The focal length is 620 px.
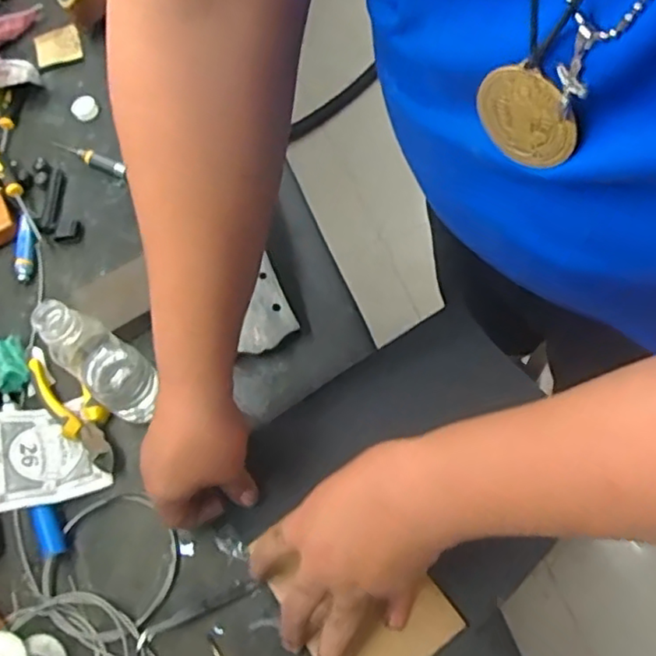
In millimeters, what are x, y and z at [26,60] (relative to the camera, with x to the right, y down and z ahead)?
(-434, -385, 890)

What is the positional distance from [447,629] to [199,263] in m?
0.32

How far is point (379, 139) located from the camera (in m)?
1.52

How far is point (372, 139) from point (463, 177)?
1240 millimetres

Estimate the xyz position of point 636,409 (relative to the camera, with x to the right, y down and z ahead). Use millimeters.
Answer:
(144, 38, 288)

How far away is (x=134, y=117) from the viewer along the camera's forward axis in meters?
0.36

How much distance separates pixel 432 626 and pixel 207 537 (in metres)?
0.19

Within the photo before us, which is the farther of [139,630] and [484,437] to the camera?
[139,630]

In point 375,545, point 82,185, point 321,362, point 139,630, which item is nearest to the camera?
point 375,545

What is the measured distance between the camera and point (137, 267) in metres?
0.66

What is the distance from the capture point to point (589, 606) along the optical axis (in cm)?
109.5

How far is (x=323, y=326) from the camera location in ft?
2.00

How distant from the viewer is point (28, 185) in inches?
29.47

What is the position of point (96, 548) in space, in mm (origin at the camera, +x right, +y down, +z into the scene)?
(-198, 189, 531)

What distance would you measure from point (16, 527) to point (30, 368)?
0.511 feet

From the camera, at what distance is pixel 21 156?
0.78 m

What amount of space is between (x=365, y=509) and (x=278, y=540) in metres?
0.07

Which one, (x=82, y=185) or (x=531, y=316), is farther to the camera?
(x=82, y=185)

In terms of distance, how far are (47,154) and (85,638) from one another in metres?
0.57

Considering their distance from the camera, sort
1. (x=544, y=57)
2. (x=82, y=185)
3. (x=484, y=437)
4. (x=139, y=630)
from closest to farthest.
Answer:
(x=544, y=57) → (x=484, y=437) → (x=139, y=630) → (x=82, y=185)

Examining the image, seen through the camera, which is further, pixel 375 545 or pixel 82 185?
pixel 82 185

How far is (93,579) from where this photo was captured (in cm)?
51.8

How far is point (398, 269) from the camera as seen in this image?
1.50 metres
